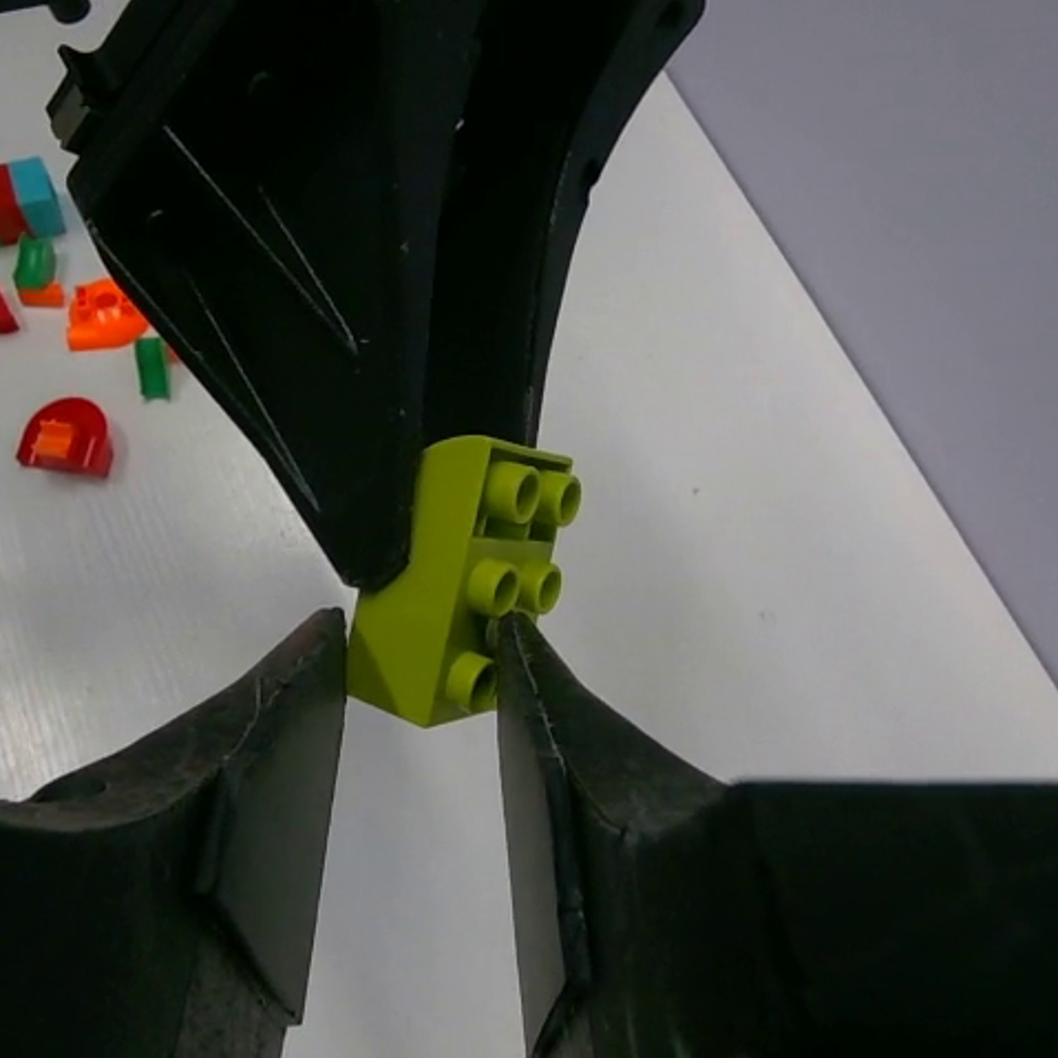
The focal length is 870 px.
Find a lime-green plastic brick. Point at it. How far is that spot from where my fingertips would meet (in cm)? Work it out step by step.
Where the fingertips would meet: at (419, 631), depth ≈ 14.9 cm
Lime-green plastic brick: at (493, 500), depth ≈ 13.9 cm
Forward = object depth − fingertip depth = 13.9 − 14.9 = -1.0 cm
Right of the fingertips ≈ 1.2 cm
Down from the fingertips ≈ -2.2 cm
Distance = √(forward² + right² + down²) = √((-1.0)² + 1.2² + (-2.2)²) = 2.7 cm
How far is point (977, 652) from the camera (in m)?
0.504
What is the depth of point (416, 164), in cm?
13.0
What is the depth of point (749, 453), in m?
0.531
